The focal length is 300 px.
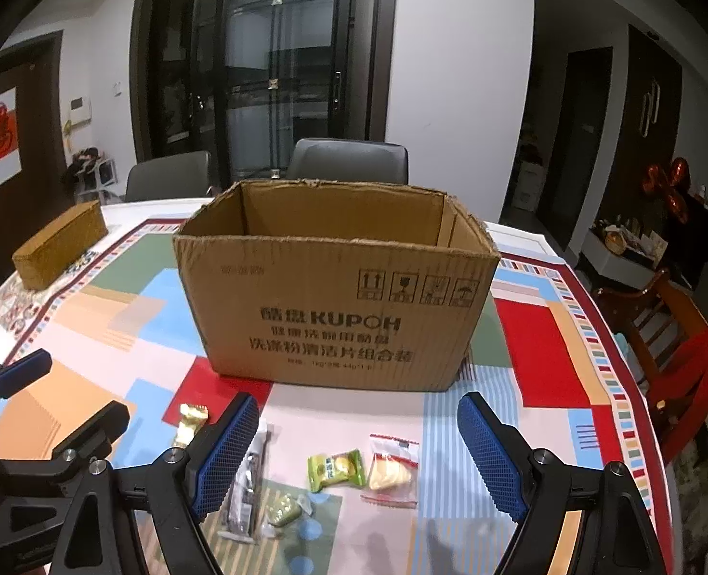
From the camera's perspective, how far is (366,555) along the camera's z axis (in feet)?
0.480

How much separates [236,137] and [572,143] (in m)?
3.016

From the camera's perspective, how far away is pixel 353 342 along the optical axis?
22.6 centimetres

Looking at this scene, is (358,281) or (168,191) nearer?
(358,281)

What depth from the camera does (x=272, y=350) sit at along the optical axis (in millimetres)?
237

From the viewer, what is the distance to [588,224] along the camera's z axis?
187.7 centimetres

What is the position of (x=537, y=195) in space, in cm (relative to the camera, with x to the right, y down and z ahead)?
(213.1, -112.5, 288.6)

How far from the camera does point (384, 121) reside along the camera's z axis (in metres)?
1.161

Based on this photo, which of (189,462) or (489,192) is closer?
(189,462)

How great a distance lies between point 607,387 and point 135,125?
2.326m

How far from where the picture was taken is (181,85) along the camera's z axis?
1.465 m

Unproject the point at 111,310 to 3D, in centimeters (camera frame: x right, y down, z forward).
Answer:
(-36.4, 2.6, 33.6)

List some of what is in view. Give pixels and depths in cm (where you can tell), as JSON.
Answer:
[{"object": "long dark bar", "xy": [250, 481], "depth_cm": 17.7}, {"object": "open cardboard box", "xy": [334, 307], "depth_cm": 20.7}, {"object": "green packet", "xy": [337, 469], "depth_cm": 19.2}, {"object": "yellow pastry", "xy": [392, 469], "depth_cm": 19.7}, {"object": "woven wicker box", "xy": [60, 250]}, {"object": "small green sweet", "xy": [284, 510], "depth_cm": 16.6}]

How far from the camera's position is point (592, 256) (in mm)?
1753

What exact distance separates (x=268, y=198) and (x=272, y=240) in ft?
0.499

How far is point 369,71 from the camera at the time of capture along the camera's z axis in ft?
3.577

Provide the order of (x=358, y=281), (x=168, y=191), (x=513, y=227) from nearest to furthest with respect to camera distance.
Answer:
1. (x=358, y=281)
2. (x=168, y=191)
3. (x=513, y=227)

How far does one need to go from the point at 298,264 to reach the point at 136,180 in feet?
3.222
